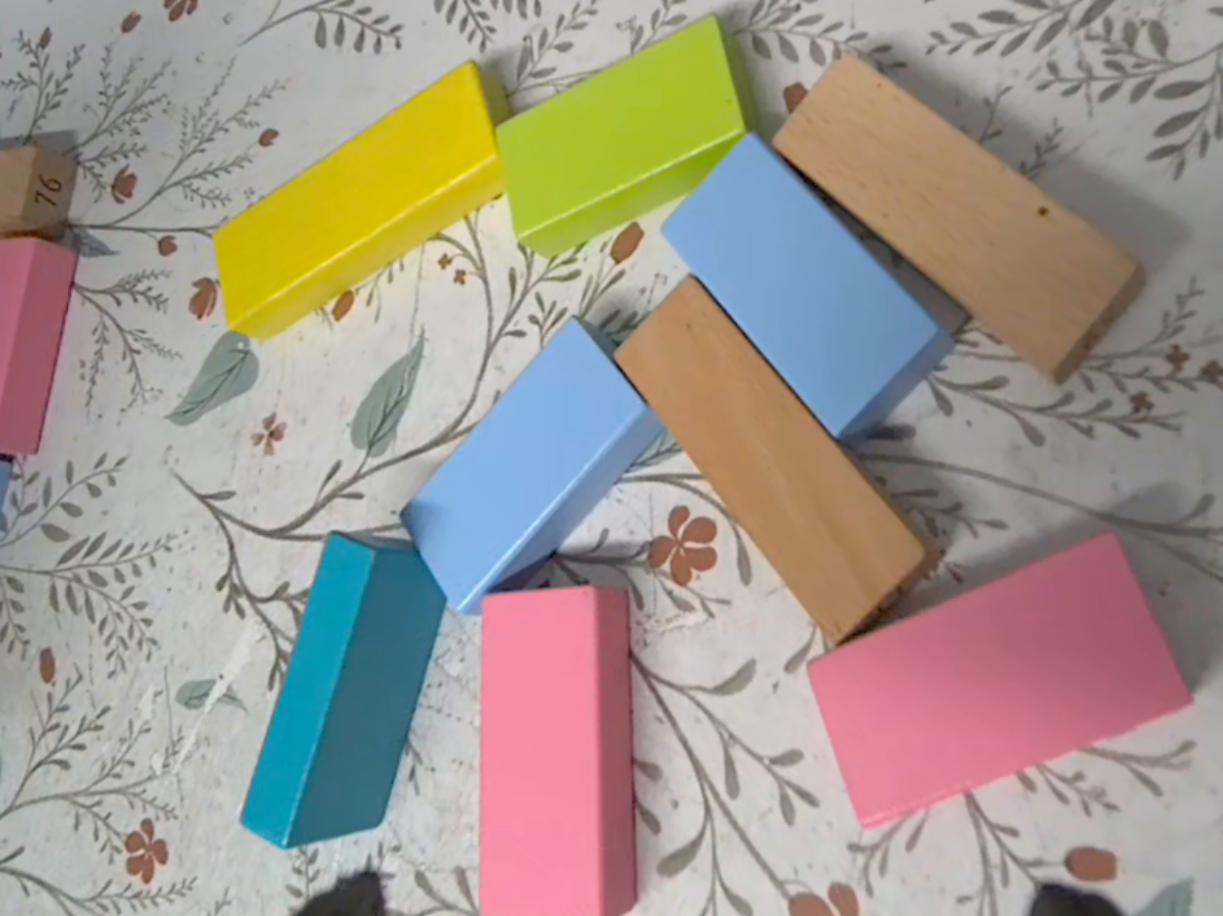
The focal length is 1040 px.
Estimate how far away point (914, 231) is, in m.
0.208
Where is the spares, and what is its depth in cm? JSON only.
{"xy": [773, 461], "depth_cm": 20.9}
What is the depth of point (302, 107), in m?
0.302
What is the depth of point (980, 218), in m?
0.203
